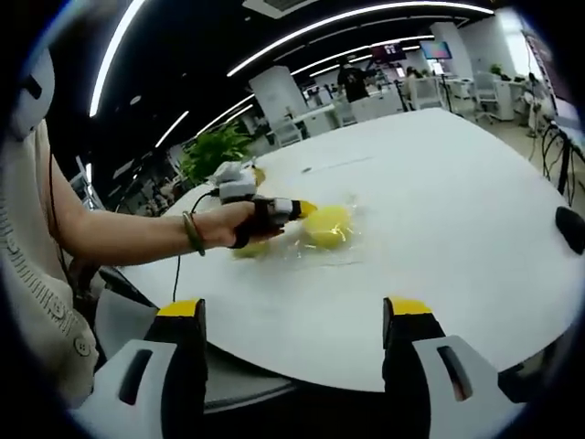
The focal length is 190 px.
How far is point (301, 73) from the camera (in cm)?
452.3
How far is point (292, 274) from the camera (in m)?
0.31
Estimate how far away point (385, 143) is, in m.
0.59
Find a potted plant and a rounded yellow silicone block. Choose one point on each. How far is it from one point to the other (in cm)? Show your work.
Potted plant: pixel (222, 145), depth ~ 82.5 cm
Rounded yellow silicone block: pixel (327, 226), depth ~ 31.7 cm
Offset across the image ~ 52.4 cm
Depth offset = 82.5 - 31.7 = 50.8 cm
Total distance = sqrt(offset across the image**2 + depth offset**2) = sqrt(52.4**2 + 50.8**2) = 73.0 cm
